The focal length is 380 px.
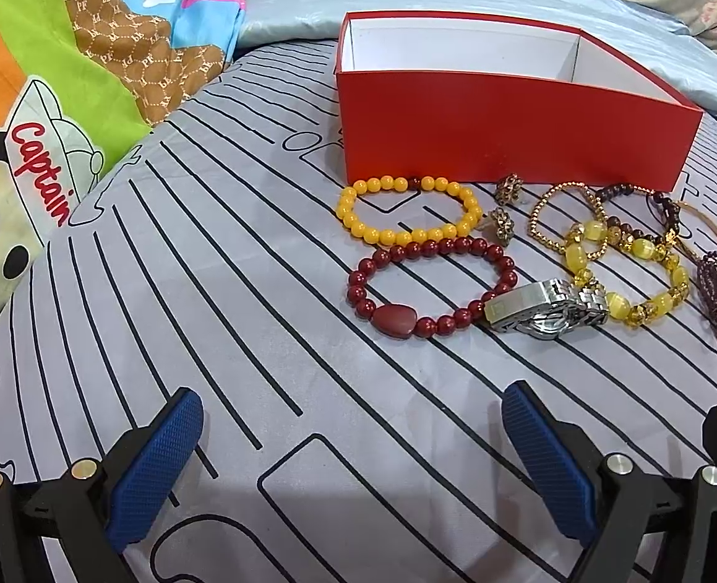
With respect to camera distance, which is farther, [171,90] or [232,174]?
[171,90]

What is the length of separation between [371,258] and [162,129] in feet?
0.793

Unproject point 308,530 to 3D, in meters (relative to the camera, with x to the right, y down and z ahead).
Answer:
(-0.015, 0.074, 0.101)

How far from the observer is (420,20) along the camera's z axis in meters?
0.269

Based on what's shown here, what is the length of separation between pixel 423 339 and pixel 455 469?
51mm

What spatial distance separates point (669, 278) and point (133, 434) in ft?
0.776

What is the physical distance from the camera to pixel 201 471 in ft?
0.371

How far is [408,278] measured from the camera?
16.3 centimetres

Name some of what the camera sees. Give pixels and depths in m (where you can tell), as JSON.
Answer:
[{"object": "chunky yellow crystal bracelet", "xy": [628, 272]}, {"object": "dark red bead bracelet", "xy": [430, 287]}, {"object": "yellow bead bracelet", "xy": [409, 210]}, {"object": "silver watch", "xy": [547, 306], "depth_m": 0.131}, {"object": "open red box", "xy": [504, 123], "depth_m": 0.169}]

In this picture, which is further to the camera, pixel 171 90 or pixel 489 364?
pixel 171 90

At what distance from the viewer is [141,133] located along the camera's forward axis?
29.8 cm

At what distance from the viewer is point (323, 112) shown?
0.871 feet

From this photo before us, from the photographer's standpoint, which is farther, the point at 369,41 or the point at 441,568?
the point at 369,41

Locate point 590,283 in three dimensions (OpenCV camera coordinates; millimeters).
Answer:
(103, -3, 147)

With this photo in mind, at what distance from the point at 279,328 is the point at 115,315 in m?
0.085

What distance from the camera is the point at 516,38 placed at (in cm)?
27.3

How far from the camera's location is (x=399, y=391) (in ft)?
0.426

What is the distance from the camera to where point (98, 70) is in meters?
0.255
